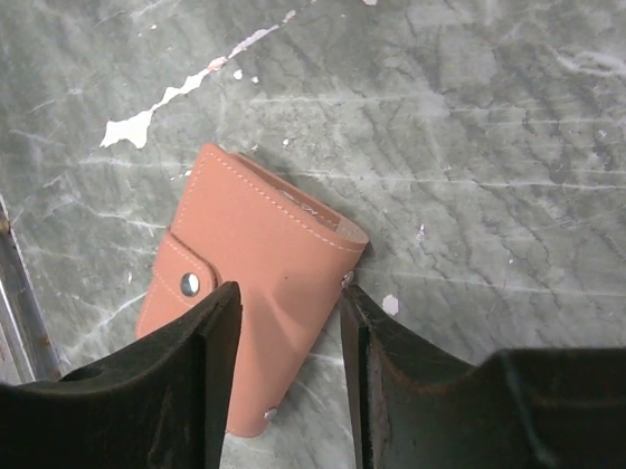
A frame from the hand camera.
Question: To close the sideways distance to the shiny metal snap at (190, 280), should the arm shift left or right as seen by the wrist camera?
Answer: Left

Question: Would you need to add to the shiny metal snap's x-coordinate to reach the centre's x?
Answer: Yes

